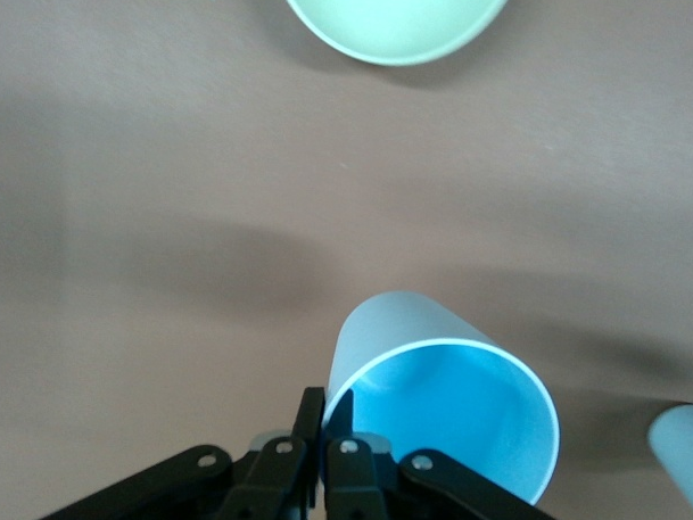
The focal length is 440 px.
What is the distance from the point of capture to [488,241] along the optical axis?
324mm

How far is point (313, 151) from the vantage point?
1.013ft

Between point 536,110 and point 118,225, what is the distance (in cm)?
30.8

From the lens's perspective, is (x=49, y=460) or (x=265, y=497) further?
(x=49, y=460)

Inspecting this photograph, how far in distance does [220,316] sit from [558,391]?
283 millimetres

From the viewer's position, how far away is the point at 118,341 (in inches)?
13.92

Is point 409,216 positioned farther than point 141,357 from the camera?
No

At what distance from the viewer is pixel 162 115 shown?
0.997ft

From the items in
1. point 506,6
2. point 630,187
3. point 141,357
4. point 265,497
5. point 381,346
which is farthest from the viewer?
point 141,357

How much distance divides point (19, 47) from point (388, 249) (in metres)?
0.281

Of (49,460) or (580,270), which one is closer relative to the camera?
(580,270)

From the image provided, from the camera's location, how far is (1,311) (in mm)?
348

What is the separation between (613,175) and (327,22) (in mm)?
223

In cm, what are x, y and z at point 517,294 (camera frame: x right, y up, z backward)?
(13.1, -2.6, -33.6)

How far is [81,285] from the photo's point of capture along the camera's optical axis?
340 millimetres

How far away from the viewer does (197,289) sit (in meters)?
0.340

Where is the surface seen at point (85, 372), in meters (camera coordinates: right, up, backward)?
(-0.214, -0.092, -0.362)

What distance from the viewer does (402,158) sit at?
309 mm

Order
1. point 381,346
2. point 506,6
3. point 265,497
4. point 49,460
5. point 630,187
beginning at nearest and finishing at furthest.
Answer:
point 265,497 → point 381,346 → point 506,6 → point 630,187 → point 49,460

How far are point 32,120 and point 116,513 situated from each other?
311 millimetres

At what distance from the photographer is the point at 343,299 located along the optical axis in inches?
13.38

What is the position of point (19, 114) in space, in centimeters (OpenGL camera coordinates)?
(-22.4, 10.0, -30.5)

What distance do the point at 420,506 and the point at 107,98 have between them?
31.6cm
